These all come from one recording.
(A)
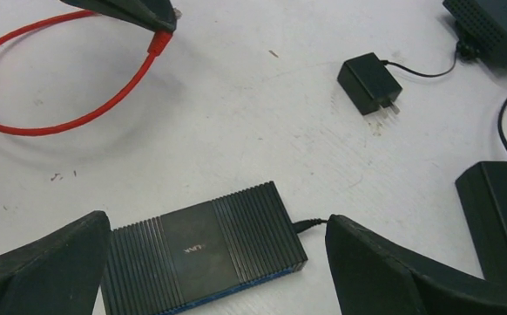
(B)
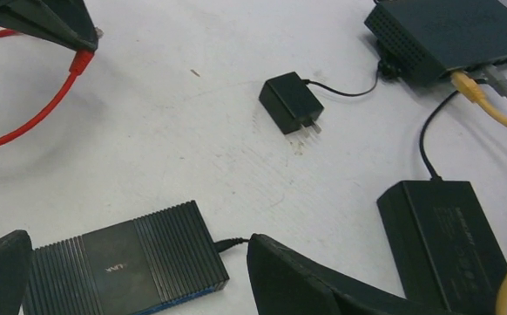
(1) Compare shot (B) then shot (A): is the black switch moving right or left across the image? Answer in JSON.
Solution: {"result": "right"}
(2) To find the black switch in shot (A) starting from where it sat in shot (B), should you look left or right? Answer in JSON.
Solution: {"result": "right"}
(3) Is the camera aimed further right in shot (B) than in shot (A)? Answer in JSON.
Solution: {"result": "yes"}
